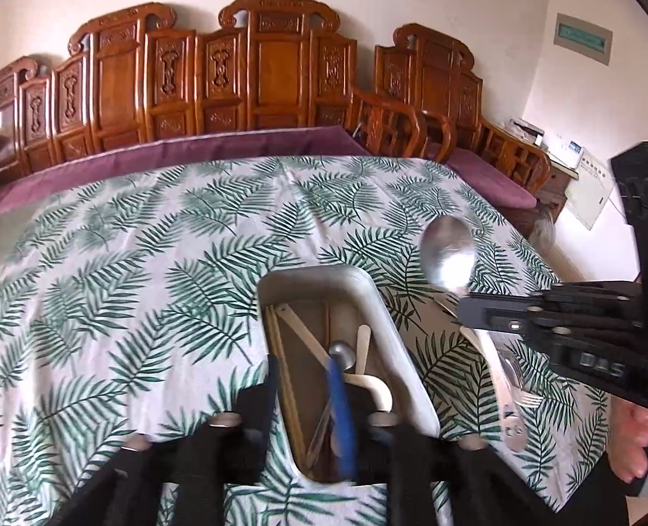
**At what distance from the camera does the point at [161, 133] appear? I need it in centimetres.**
103.0

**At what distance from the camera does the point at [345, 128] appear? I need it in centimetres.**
125.4

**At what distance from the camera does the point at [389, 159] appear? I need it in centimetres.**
72.4

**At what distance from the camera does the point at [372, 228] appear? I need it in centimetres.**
48.0

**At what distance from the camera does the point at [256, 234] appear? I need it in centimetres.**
42.7

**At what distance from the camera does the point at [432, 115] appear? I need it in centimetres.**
87.0

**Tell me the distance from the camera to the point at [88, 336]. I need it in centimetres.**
25.3

